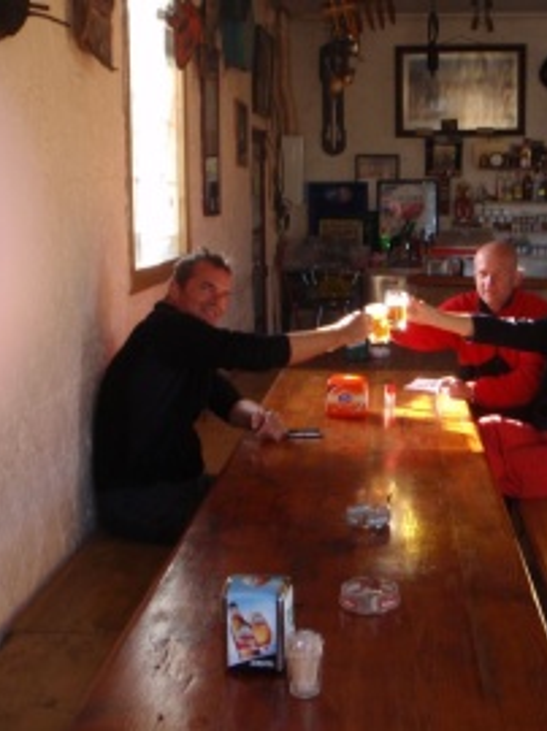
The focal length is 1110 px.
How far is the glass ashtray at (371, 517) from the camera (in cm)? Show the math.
Edges: (345, 517), (391, 517)
Real size ~ 10.5 cm
Size in the image = 391 - 345 = 46 px
Depth = focal length * real size / size in the image = 1110 * 10.5 / 46 = 253.4 cm
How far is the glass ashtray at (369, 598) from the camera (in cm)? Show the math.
Edges: (339, 595), (400, 595)
Real size ~ 11.2 cm
Size in the image = 400 - 339 = 61 px
Depth = focal length * real size / size in the image = 1110 * 11.2 / 61 = 203.8 cm
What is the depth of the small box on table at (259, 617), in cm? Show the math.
Edges: (260, 575), (260, 670)
Real size ~ 15.1 cm
Size in the image = 670 - 575 = 95 px
Depth = focal length * real size / size in the image = 1110 * 15.1 / 95 = 176.4 cm
